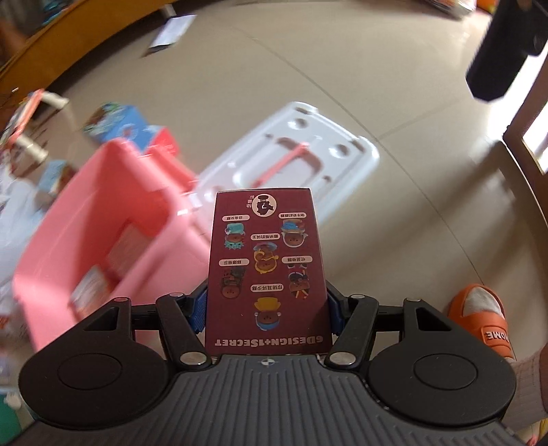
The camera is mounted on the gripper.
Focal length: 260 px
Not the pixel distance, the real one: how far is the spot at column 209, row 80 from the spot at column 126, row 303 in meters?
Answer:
0.576 m.
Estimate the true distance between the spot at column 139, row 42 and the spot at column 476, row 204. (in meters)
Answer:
1.218 m.
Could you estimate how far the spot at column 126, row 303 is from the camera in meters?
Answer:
0.084 m.
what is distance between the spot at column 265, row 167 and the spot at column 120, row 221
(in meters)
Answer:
0.233 m.
